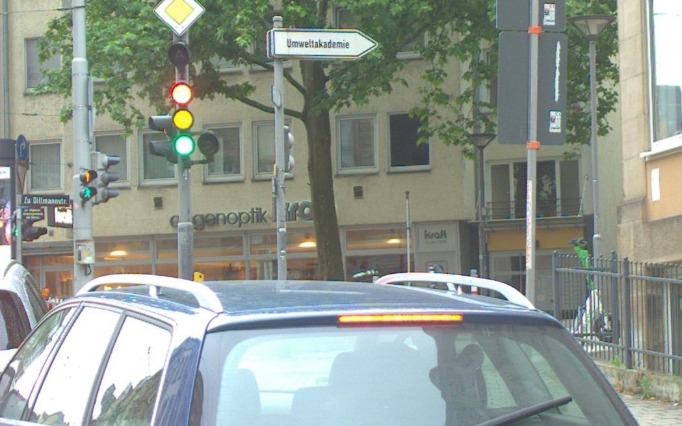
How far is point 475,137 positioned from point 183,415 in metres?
46.5

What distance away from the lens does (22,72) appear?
6323 centimetres

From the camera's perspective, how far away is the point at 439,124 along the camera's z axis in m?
63.0

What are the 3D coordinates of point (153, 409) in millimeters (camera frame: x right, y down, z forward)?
(-514, 535, 6095)

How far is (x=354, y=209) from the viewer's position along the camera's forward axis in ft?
166

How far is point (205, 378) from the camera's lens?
5.66 meters

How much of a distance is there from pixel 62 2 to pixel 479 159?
13.5 metres

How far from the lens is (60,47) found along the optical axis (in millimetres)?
51899

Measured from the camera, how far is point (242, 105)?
59578 millimetres

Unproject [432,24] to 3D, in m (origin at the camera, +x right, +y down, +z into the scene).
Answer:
(1.92, -3.96, 47.20)

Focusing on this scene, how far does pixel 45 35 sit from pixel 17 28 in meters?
0.89

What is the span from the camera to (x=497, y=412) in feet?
18.4

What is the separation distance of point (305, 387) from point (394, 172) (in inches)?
2063

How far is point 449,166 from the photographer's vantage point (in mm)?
57509

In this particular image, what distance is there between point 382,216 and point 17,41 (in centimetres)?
1256

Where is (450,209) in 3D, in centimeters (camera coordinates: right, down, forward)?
(283, -8, 5739)

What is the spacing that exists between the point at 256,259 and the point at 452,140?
646 centimetres

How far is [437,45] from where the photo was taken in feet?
170
